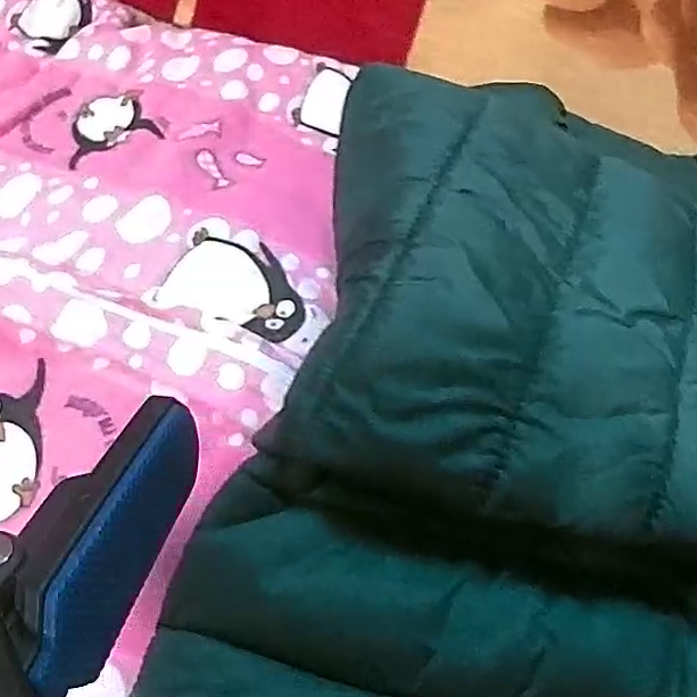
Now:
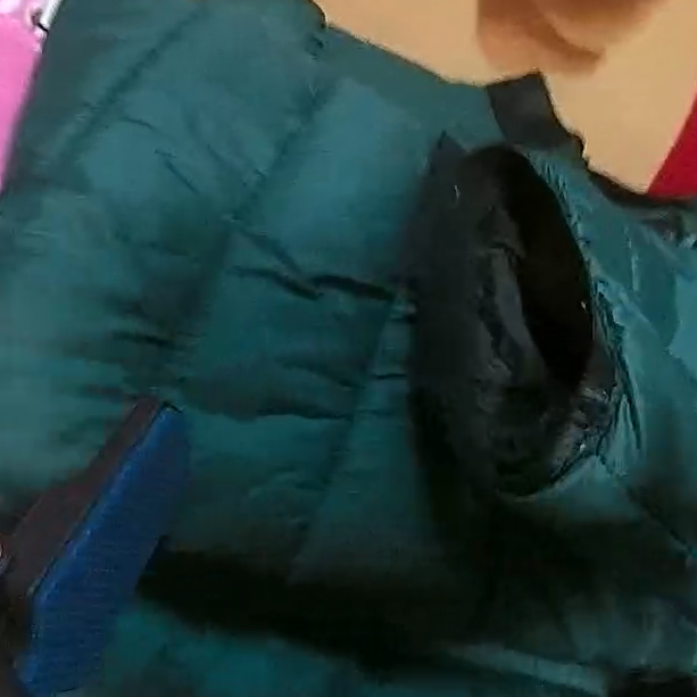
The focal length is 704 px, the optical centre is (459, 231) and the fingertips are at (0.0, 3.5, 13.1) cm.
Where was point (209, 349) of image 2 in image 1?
[563, 370]
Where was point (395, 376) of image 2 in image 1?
out of view
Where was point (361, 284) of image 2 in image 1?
[663, 314]
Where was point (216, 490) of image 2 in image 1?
[588, 474]
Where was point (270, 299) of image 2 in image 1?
[600, 329]
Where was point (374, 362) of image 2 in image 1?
[684, 371]
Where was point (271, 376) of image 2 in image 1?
[614, 386]
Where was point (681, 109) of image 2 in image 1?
out of view
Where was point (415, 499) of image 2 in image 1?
out of view
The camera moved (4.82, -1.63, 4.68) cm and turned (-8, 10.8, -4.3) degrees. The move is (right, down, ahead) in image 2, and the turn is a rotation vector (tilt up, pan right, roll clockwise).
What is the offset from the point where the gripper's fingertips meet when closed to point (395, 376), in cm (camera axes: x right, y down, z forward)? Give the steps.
In image 1: out of view, so can't triangulate
Depth by eye ≈ 17.4 cm
Right of the camera = (x - centre x) * depth / focal length = (395 - 459) * 17.4 / 704 = -1.6 cm
Down from the camera = (y - centre y) * depth / focal length = (376 - 231) * 17.4 / 704 = 3.6 cm
From the fingertips = (right, down, depth) - fingertips = (-1.6, 3.6, 17.4) - (0.0, 3.5, 13.1) = (-1.6, 0.1, 4.3) cm
Between the fingers? no
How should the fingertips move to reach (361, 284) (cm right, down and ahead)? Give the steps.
In image 1: (663, 314)
Lens distortion: small
Without the rotation = (663, 314) rotated by (8, -10.8, 4.3) degrees = (521, 224)
Shift in x = 521 - 361 = 160 px
Pixels from centre = 521 - 459 = 62 px
Depth = (focal length * move right - pixels from centre * move ahead) / shift = (704 * 4.82 - 62 * 4.68) / 160 = (3393.28 - 290.16) / 160 = 3103.12 / 160 = 19.4 cm
Right of the camera = (x - centre x) * depth / focal length = (361 - 459) * 19.4 / 704 = -2.7 cm
Down from the camera = (y - centre y) * depth / focal length = (284 - 231) * 19.4 / 704 = 1.5 cm
From the fingertips = (right, down, depth) - fingertips = (-2.7, 1.5, 19.4) - (0.0, 3.5, 13.1) = (-2.7, -2.0, 6.3) cm
Between the fingers? no
